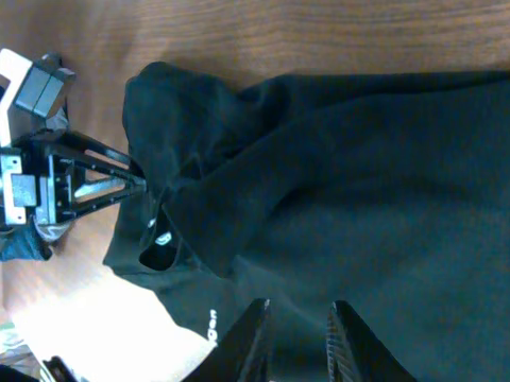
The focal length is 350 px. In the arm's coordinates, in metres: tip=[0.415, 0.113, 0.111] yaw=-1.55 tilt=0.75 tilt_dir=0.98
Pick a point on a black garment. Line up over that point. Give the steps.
Black garment: at (357, 189)
Going straight down, the gripper lands at: (426, 251)
Gap right in the picture ≈ -0.041 m
Gap up in the picture ≈ 0.033 m
Picture right, in the arm's axes = (cos(yaw), sin(yaw)) = (cos(-1.55), sin(-1.55)) = (0.021, -1.000)
Picture up, in the arm's axes = (-sin(yaw), cos(yaw)) = (1.000, 0.021)
Move = gap right × picture right + gap up × picture up = -0.041 × (0.021, -1.000) + 0.033 × (1.000, 0.021) = (0.032, 0.042) m
New position = tip + move = (0.415, 0.113) + (0.032, 0.042) = (0.447, 0.155) m
Distance to move = √(0.032² + 0.042²) = 0.053 m
Lined up before the move (within 0.02 m)? 0.053 ≥ 0.02, so no
